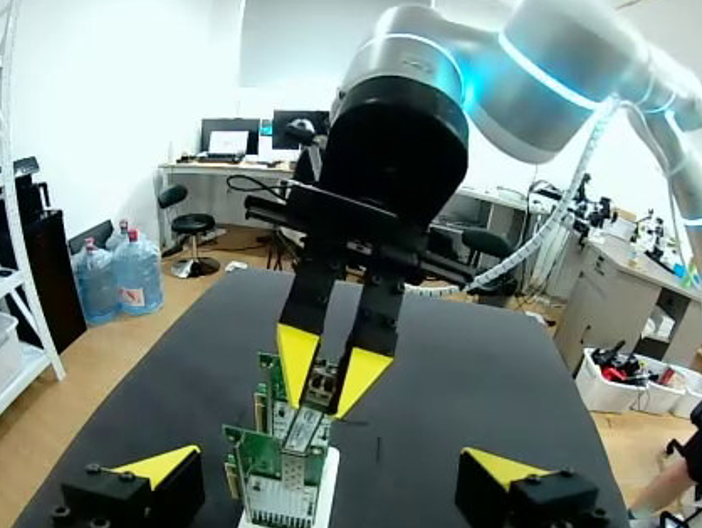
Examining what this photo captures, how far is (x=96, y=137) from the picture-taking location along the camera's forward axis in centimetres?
174.9

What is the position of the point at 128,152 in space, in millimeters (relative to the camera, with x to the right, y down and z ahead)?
(-1558, -876, 2096)

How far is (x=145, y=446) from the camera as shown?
30.0cm

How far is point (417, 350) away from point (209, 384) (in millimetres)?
316

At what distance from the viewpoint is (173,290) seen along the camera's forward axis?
82.74 inches

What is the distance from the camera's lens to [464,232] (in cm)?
203.3

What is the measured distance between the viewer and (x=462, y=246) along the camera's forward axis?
280.2cm

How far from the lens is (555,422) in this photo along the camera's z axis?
410 millimetres

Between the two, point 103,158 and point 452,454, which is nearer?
point 452,454

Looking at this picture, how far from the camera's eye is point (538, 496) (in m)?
0.061

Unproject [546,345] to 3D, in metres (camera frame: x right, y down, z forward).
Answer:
(0.381, 0.142, 0.596)

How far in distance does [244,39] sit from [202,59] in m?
0.428

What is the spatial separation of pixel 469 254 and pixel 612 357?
1346 millimetres

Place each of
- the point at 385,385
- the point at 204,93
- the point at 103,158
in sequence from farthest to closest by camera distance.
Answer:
the point at 204,93 → the point at 103,158 → the point at 385,385

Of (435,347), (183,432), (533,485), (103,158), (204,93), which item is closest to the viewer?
(533,485)

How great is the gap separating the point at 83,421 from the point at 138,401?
3.777 feet

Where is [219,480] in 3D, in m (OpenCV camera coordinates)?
(-0.131, 0.211, 0.286)

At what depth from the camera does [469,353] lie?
54.4cm

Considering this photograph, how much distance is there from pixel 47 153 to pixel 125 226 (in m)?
0.708

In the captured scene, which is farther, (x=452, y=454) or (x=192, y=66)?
(x=192, y=66)

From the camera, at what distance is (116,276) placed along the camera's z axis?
5.542 ft

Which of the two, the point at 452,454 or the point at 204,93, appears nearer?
the point at 452,454

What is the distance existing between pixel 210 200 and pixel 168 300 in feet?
4.999
